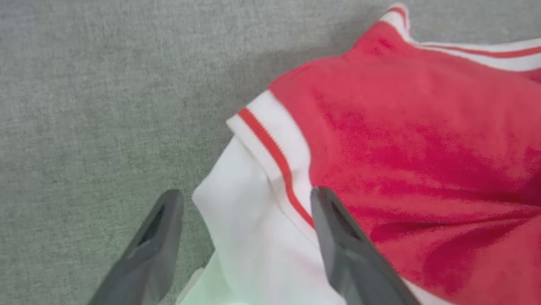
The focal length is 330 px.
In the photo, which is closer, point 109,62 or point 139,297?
point 139,297

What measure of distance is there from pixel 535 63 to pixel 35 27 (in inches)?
9.51

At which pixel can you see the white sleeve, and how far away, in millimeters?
[252, 278], 109 millimeters

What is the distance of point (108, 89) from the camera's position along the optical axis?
134 mm

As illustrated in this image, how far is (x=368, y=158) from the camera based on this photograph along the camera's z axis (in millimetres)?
130

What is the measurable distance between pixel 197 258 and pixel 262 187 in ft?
0.164

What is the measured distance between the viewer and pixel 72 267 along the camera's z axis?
12.7 cm

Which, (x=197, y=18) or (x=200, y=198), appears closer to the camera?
(x=200, y=198)

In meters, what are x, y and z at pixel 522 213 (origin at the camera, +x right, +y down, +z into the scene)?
(0.105, 0.026, 0.141)

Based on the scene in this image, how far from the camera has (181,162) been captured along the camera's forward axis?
0.449 feet

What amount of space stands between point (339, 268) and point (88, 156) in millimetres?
108

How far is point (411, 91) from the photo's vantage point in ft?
0.407

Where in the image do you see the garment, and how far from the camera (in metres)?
(458, 144), 0.131 metres

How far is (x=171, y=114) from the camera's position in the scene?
0.138 m

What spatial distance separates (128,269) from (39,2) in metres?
0.129

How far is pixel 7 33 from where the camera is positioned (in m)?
0.130

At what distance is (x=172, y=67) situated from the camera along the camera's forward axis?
14.0 cm

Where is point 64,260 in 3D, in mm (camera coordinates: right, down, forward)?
(-83, 44, 127)

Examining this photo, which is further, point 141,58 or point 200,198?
point 141,58
